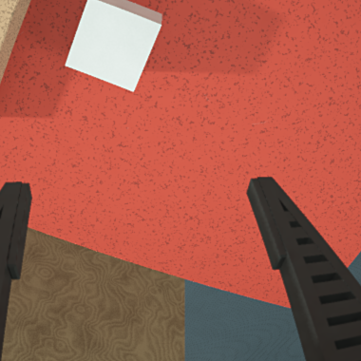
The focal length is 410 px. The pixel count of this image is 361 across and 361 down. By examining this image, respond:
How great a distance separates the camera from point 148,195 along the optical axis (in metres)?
0.29

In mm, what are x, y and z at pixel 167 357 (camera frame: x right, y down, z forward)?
(-13, 286, 621)

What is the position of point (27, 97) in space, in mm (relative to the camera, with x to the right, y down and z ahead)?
(-101, -55, 253)

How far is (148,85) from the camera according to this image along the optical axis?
252 millimetres

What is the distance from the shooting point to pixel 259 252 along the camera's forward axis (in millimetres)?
326

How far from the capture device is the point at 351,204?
30.4 centimetres

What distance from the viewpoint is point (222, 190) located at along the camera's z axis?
0.29 m

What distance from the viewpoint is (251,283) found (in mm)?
344

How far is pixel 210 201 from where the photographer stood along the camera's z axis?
0.30m

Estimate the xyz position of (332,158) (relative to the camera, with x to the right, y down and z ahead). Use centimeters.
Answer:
(11.0, -1.5, 28.2)

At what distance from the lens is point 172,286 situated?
764 mm

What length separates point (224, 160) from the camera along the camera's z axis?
0.28 metres
